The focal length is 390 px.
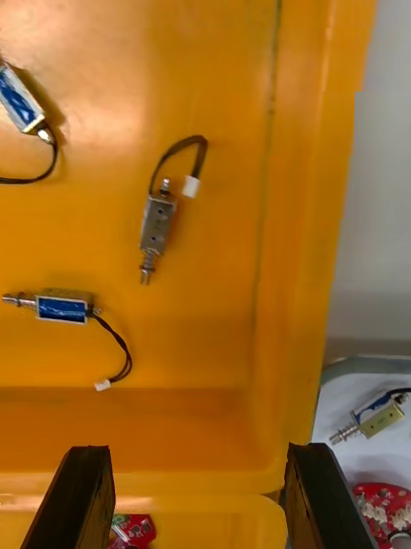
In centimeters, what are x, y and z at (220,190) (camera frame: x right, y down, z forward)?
(0.9, -4.7, 21.8)

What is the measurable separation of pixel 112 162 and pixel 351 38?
12.8cm

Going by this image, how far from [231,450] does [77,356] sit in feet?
0.366

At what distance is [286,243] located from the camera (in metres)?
0.183

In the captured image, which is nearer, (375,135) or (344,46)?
(344,46)

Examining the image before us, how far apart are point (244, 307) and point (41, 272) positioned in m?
0.125

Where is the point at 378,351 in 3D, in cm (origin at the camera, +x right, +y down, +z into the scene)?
(11.6, 5.1, 26.0)

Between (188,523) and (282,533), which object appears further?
(188,523)

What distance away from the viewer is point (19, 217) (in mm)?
218

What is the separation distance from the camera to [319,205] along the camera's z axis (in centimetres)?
15.7

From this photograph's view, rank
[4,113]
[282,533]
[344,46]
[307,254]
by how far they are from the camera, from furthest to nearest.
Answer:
[282,533] → [4,113] → [307,254] → [344,46]

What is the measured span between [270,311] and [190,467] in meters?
0.093

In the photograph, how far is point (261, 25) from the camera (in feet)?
0.626

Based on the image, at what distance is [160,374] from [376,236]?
6.34 inches

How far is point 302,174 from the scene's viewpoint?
6.23 inches

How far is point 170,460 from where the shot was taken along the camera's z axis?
0.210 meters

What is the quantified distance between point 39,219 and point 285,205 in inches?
5.36

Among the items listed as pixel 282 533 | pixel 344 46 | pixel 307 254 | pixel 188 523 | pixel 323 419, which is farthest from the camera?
pixel 188 523

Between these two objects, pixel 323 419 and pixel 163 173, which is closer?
pixel 163 173

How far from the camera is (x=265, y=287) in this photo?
0.227 meters

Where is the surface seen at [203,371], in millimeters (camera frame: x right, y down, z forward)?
(-2, 64, 258)

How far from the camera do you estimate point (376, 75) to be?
0.666 feet

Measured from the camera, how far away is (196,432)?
23.0cm
